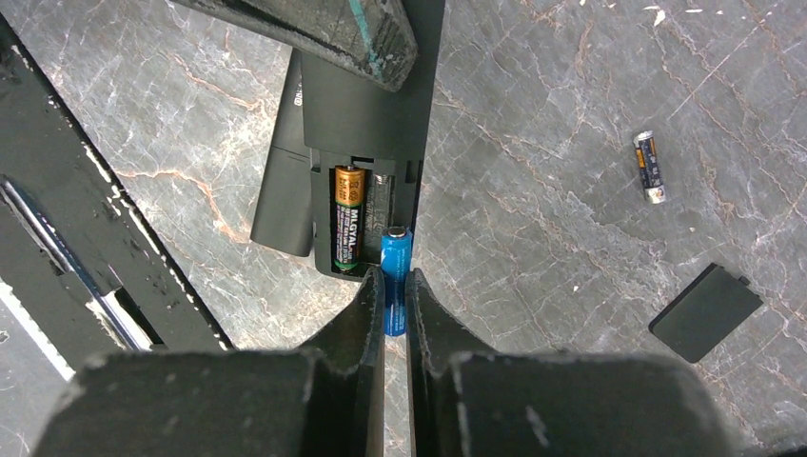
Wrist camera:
[request] Estimate how far the remote sits to the left or right of the gripper tips. In mm, please.
[reply] Left: 8 millimeters.
[request] In this picture, the black cover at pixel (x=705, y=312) is left of the gripper or right?
[reply] Right.
[request] What's the z-distance of the bright blue battery from the camera? In mm, please.
[reply] ~131 millimeters.
[request] Forward distance along the tool axis, fingertips to the remote? In mm, please.
[reply] ~19 millimeters.
[request] Quick check: fingertips to the black cover, along the approach axis, how far? In mm, please.
[reply] ~37 millimeters.
